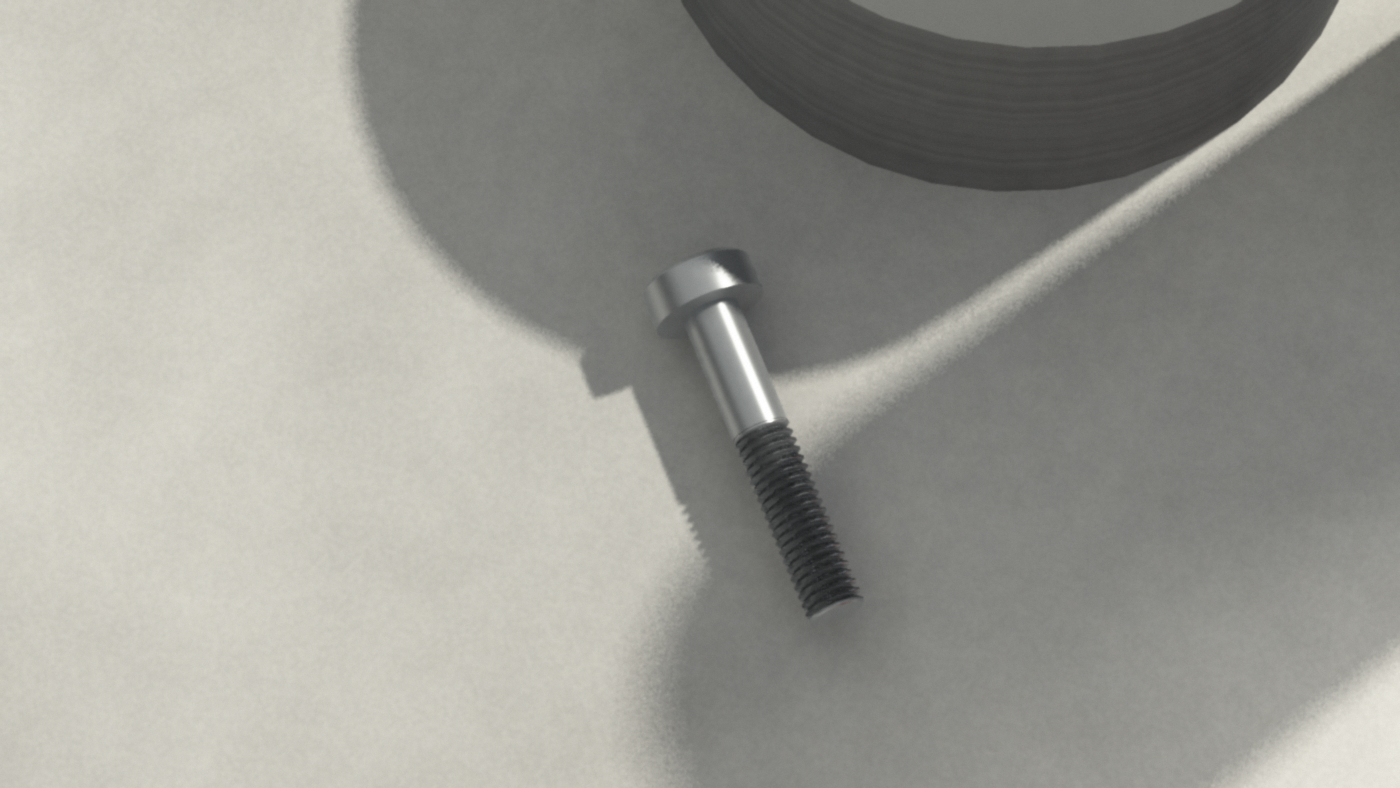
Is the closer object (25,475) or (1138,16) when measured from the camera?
(1138,16)

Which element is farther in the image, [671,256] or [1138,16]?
[671,256]

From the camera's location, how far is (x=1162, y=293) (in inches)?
19.55

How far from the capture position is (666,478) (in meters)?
0.489

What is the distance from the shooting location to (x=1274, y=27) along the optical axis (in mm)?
476

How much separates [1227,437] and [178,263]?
142 mm

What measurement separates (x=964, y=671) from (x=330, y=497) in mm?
86

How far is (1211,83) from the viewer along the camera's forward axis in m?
0.481

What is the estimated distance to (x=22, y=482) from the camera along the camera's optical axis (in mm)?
488

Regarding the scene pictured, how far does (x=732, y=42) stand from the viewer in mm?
498

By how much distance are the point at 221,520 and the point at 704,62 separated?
0.299 ft

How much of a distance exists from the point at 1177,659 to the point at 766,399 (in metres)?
0.063

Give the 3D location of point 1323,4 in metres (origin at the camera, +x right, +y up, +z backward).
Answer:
(0.083, 0.052, -0.491)

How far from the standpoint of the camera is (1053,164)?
0.493m

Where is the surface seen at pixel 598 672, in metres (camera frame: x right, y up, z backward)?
(-0.013, -0.036, -0.480)

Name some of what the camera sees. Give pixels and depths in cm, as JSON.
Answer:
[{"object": "bolt", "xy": [755, 418], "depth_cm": 47.9}]

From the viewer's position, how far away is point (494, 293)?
0.497 metres
